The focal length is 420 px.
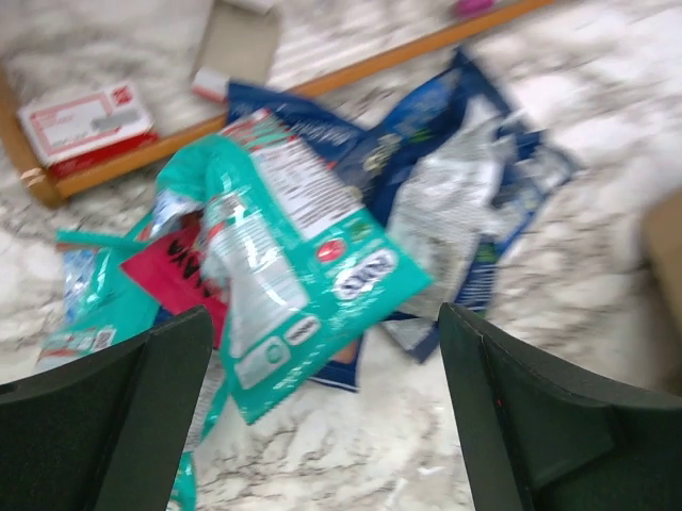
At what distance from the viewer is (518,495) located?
0.276 ft

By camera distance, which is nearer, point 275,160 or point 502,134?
point 275,160

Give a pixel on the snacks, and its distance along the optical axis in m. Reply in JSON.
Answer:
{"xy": [288, 234], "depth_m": 0.233}

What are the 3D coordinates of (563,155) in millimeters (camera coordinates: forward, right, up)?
(331, 174, 84)

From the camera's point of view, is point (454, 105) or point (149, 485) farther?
point (454, 105)

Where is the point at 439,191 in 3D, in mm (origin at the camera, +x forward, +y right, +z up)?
(256, 58, 43)

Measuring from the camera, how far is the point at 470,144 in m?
0.258

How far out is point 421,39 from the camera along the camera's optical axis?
318 mm

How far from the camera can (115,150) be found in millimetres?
262

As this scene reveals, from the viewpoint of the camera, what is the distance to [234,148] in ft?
0.760

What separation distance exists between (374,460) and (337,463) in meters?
0.027

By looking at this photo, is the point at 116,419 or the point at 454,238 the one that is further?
the point at 454,238

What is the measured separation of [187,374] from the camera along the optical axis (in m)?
0.123

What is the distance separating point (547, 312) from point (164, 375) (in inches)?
12.41

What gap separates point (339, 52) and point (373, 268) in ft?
0.614

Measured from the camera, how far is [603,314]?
0.352 meters

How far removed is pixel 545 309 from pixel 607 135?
17.7 cm

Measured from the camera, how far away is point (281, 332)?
22.1cm
